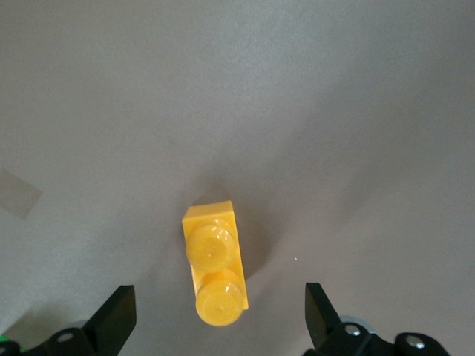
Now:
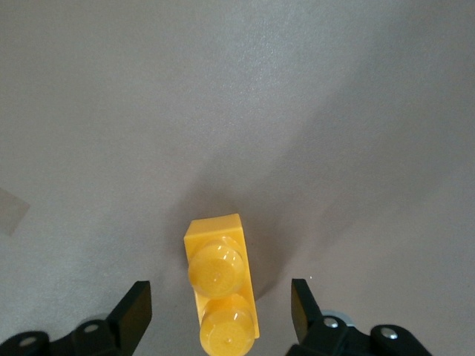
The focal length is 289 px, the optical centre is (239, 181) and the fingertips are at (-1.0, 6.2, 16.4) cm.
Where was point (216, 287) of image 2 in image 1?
[210, 262]
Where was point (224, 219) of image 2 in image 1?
[218, 205]
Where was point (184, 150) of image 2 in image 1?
[182, 143]
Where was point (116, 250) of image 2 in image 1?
[120, 233]
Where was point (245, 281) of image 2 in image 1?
[235, 258]
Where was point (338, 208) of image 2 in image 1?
[321, 197]
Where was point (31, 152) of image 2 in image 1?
[43, 143]
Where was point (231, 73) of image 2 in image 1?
[226, 73]
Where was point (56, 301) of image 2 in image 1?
[65, 278]
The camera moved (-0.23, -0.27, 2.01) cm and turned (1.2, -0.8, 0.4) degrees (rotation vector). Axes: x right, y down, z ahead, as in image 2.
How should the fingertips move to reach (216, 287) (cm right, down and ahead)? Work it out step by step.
Same point in image 1: (210, 262)
Lens distortion: small
Without the rotation = (210, 262) rotated by (-1.2, 0.8, -0.4) degrees = (214, 269)
Shift in y = 269 - 287 = -18 px
Pixels from centre = 269 - 181 = 88 px
Depth = (focal length * move down - pixels from centre * move ahead) / shift = (289 * (-0.27) - 88 * 2.01) / (-18) = (-78.03 - 176.88) / (-18) = -254.91 / (-18) = 14.2 cm
Right of the camera = (x - centre x) * depth / focal length = (216 - 239) * 14.2 / 289 = -1.1 cm
Down from the camera = (y - centre y) * depth / focal length = (287 - 181) * 14.2 / 289 = 5.2 cm
Offset = (right, down, depth) - fingertips = (-1.1, 5.2, 14.2) - (-1.0, 6.2, 16.4) = (-0.1, -1.0, -2.2) cm
Would the fingertips close on that exact spot? maybe
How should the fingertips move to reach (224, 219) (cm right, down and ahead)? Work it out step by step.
Same point in image 1: (218, 205)
Lens distortion: small
Without the rotation = (218, 205) rotated by (-1.2, 0.8, -0.4) degrees = (222, 211)
Shift in y = 211 - 219 = -8 px, too small to triangulate
Depth ~ 17.5 cm
Right of the camera = (x - centre x) * depth / focal length = (224 - 239) * 17.5 / 289 = -0.9 cm
Down from the camera = (y - centre y) * depth / focal length = (219 - 181) * 17.5 / 289 = 2.3 cm
Offset = (right, down, depth) - fingertips = (-0.9, 2.3, 17.5) - (-1.0, 6.2, 16.4) = (0.1, -3.9, 1.1) cm
Would the fingertips close on that exact spot? no
